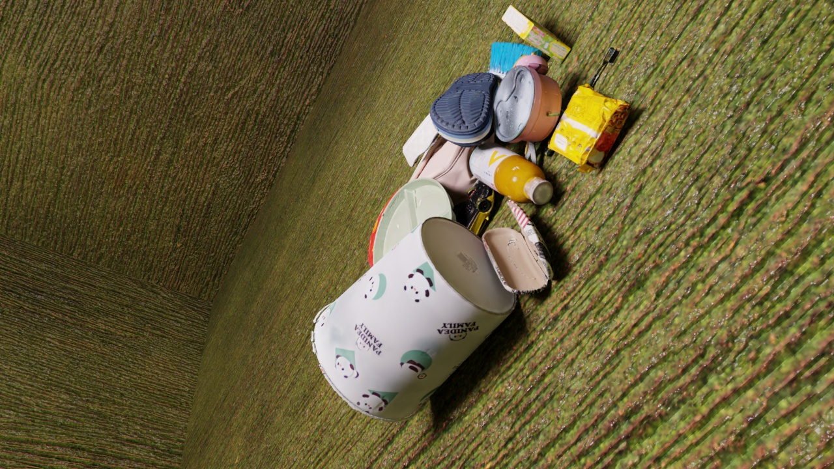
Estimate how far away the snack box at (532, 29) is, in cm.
105.6
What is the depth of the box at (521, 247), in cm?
86.8
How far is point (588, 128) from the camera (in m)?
0.832
